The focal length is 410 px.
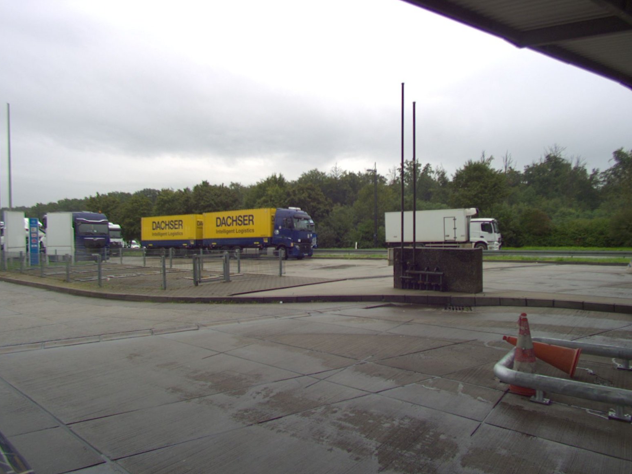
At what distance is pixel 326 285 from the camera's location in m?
11.9

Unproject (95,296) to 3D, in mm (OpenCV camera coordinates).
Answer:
(-6030, 1585, 11054)

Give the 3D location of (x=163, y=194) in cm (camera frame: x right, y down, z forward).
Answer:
(-2445, -658, 6456)

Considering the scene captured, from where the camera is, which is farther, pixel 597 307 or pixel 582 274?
pixel 582 274

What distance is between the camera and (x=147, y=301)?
1011 cm

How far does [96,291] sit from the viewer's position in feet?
38.0

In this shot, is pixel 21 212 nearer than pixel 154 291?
No

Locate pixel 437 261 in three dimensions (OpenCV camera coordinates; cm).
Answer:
(301, 58, 1008)

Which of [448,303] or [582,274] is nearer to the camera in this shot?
[448,303]

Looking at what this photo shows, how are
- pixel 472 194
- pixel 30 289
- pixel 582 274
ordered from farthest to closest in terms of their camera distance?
pixel 472 194, pixel 582 274, pixel 30 289

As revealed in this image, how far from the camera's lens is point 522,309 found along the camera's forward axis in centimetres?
829

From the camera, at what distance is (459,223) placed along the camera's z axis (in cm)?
3564

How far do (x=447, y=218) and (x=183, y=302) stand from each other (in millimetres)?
30269

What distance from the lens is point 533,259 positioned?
78.3 ft

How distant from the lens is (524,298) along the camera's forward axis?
8.68 meters

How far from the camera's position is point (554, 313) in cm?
779

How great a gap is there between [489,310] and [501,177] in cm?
3926

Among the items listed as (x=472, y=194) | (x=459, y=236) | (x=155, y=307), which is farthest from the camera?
(x=472, y=194)

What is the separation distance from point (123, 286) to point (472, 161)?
41216 mm

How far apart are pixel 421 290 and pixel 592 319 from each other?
3.77 metres

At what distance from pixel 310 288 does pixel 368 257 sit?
19.4 metres

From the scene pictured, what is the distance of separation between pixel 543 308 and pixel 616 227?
35626mm

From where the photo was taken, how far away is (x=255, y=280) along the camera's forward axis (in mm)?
13373
